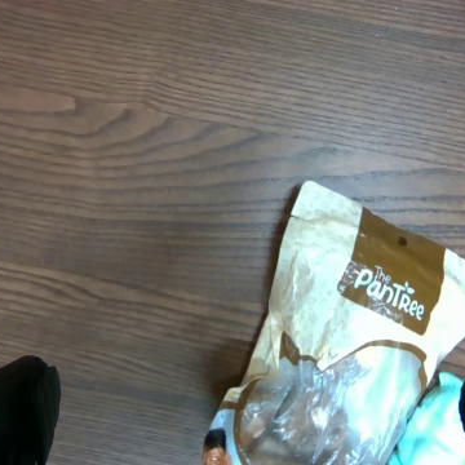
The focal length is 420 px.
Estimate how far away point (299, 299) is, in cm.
25.9
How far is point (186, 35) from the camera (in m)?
0.297
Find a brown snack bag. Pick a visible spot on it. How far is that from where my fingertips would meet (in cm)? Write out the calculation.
Where the fingertips would meet: pixel (248, 382), depth ≈ 9.5 cm
Brown snack bag: pixel (377, 295), depth ≈ 25.9 cm
Ahead = object depth - fingertip depth = 25.9 - 9.5 = 16.4 cm
Right of the fingertips ≈ 7.9 cm
Down from the fingertips ≈ 0.4 cm
Distance = √(ahead² + right² + down²) = √(16.4² + 7.9² + 0.4²) = 18.2 cm
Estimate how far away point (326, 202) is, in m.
0.274
